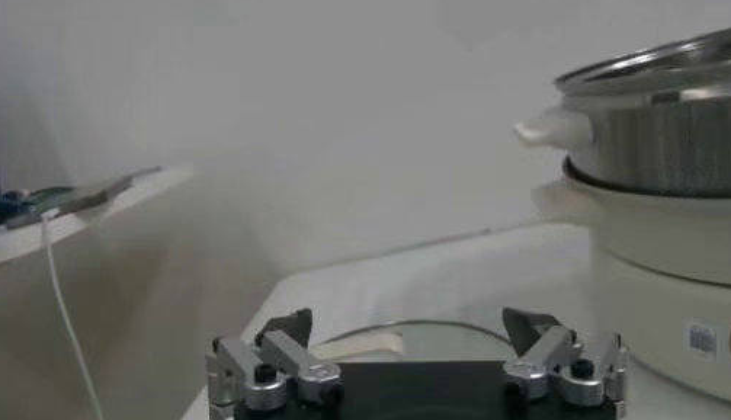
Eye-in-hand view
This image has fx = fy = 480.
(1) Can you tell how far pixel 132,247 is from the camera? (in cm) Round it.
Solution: 80
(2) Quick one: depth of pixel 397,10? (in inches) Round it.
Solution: 25
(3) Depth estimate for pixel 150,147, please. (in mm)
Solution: 748
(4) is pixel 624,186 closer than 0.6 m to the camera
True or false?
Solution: True.
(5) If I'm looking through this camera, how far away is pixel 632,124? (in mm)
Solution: 280
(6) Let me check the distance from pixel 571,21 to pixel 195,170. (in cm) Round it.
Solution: 58
